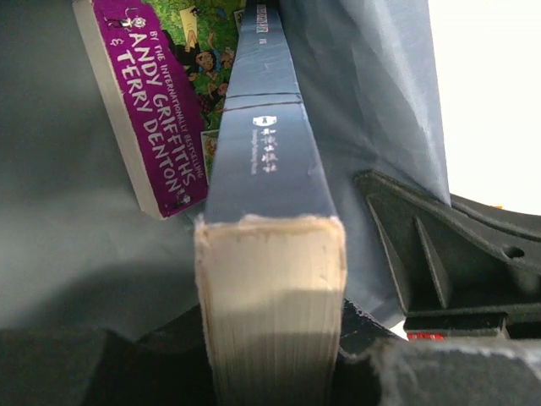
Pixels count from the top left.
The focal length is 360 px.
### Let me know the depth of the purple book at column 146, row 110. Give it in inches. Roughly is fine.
roughly 9in

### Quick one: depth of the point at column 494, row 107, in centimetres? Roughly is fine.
roughly 30cm

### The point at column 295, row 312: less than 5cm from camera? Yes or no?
no

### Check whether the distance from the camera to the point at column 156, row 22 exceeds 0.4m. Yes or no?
no

